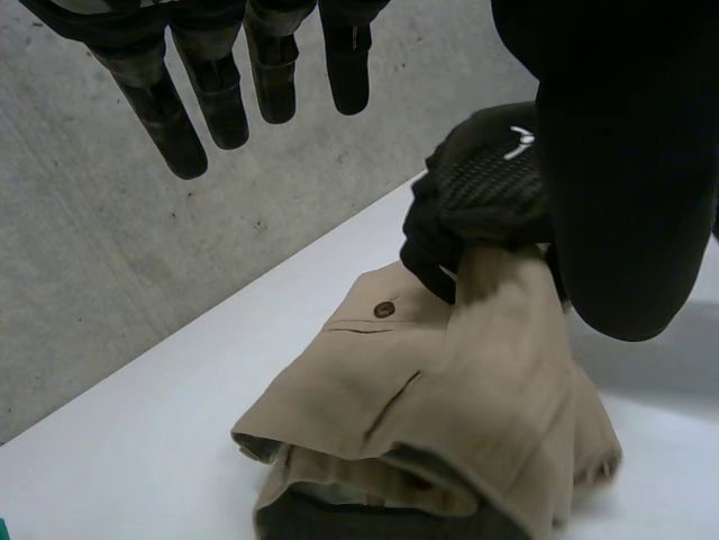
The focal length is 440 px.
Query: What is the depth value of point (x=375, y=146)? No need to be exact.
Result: Around 86 centimeters.
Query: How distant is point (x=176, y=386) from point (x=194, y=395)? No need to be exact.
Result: Around 5 centimeters.
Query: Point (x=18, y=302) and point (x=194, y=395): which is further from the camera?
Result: Point (x=18, y=302).
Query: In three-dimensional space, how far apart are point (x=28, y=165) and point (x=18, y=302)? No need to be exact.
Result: Around 17 centimeters.
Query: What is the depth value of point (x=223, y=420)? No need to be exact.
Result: Around 39 centimeters.
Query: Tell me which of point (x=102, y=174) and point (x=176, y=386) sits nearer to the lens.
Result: Point (x=176, y=386).
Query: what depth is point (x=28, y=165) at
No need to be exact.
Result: Around 54 centimeters.
